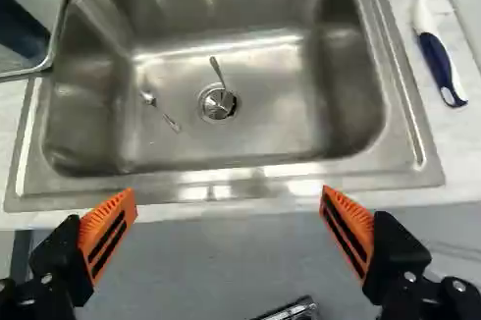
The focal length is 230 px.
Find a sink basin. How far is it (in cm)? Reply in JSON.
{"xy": [290, 12], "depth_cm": 53.2}
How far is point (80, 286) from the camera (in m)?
0.117
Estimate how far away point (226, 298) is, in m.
0.982
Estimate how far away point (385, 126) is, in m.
0.323
